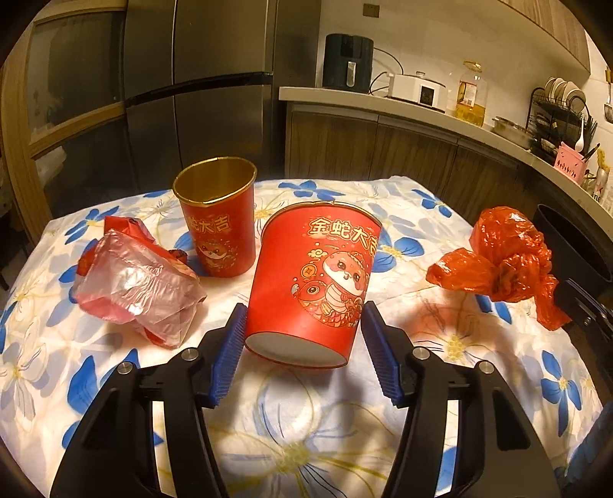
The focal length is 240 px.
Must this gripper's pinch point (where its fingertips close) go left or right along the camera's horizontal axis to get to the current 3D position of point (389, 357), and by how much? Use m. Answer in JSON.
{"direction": "right", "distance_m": 0.031}

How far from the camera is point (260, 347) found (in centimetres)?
10.8

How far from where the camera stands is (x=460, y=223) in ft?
1.116

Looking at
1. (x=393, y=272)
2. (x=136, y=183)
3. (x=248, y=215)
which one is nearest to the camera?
(x=248, y=215)

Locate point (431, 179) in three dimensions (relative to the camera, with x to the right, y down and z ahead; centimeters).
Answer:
(45.7, -25.6, 73.7)

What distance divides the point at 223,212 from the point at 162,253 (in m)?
0.052

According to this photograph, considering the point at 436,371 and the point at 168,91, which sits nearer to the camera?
the point at 436,371

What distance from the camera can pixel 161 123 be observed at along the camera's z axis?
70.3cm

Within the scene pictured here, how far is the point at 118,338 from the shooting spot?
0.129 meters

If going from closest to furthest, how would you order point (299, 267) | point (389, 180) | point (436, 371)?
1. point (436, 371)
2. point (299, 267)
3. point (389, 180)

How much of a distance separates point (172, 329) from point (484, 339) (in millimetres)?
243

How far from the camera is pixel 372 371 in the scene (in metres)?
0.137

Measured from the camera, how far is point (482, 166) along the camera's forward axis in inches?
25.18

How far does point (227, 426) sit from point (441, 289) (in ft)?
0.673

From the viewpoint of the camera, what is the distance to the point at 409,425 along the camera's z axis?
46mm

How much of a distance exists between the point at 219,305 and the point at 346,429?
0.125 meters

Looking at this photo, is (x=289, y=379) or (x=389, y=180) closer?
(x=289, y=379)

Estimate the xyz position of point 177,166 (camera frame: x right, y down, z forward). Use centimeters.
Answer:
(-50.8, -33.3, 80.7)

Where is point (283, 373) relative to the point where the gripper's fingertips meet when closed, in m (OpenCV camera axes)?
(-0.013, 0.042, 0.003)

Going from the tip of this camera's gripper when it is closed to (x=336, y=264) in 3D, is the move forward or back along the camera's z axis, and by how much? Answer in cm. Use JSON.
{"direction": "back", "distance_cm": 2.1}

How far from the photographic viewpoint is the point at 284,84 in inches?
27.70

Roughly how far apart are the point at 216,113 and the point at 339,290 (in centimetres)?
78.0

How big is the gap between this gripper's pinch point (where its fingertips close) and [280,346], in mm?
33

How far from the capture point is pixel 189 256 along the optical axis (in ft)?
0.682

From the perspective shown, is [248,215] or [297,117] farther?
[297,117]

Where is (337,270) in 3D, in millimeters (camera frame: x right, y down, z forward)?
(15, 9, 108)

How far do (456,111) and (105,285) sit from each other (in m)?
1.321
